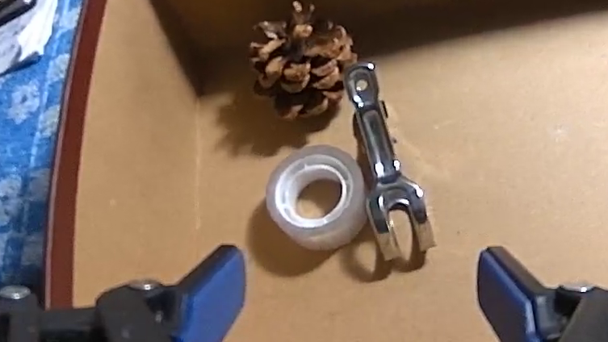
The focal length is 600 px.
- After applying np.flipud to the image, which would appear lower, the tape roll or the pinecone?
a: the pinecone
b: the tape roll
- a
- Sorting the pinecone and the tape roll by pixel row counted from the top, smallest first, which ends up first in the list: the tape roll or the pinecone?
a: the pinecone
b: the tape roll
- a
